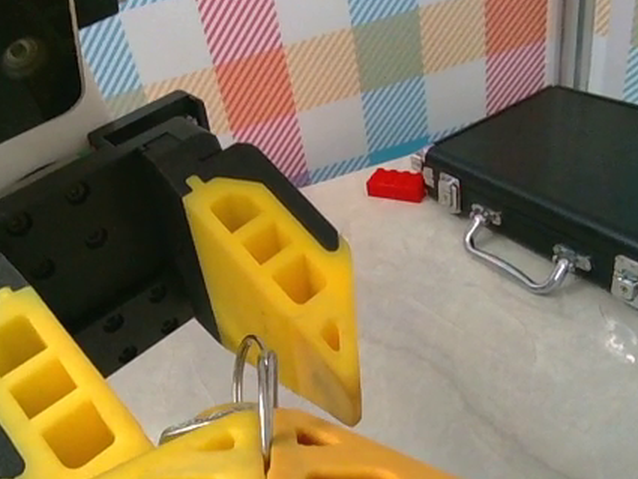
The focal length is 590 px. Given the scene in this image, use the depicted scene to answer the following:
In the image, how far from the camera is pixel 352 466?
7.4 centimetres

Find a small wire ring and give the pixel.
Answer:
(264, 376)

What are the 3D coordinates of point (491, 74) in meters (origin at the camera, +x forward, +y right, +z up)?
(0.815, 0.231, 0.223)

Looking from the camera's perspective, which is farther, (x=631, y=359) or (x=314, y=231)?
(x=631, y=359)

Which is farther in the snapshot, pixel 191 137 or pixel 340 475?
pixel 191 137

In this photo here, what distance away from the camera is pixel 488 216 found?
0.583 m

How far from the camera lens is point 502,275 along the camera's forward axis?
0.555 meters

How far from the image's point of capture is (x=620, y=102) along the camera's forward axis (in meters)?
0.643

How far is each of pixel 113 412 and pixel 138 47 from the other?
2.029 ft

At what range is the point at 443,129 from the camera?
837mm

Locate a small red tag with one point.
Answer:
[395,183]

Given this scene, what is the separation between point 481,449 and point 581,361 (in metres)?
0.111

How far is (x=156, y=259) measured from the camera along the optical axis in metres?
0.172

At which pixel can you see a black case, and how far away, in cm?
(593, 189), 52.6 cm

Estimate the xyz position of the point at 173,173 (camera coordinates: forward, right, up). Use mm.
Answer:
(147, -37, 17)

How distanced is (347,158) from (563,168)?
0.317 m

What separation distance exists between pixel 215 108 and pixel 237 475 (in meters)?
0.685

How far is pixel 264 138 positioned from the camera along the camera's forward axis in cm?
75.9

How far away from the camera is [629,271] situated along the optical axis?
1.555ft
